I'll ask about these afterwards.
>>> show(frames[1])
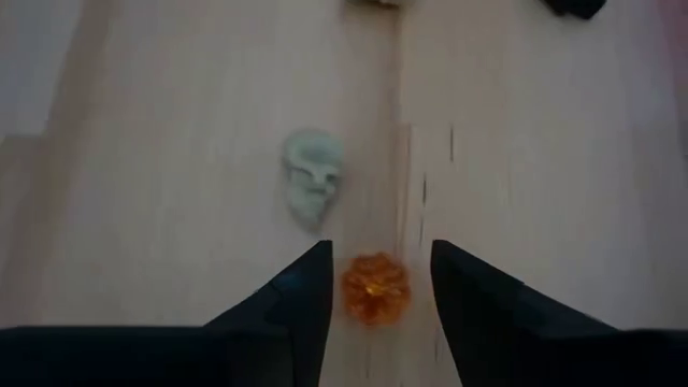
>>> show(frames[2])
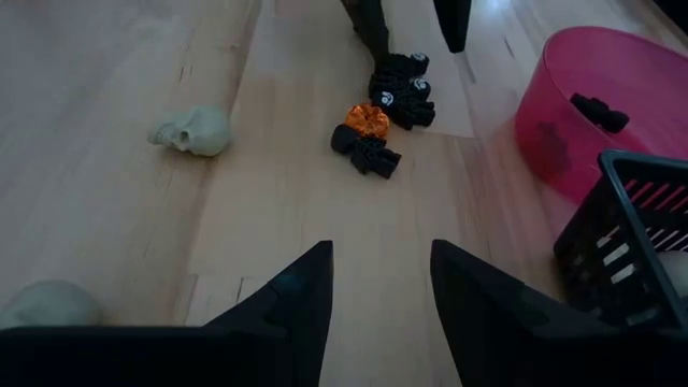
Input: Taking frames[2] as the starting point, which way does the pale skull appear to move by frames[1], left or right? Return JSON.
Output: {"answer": "right"}
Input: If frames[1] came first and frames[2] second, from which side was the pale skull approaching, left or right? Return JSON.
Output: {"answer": "right"}
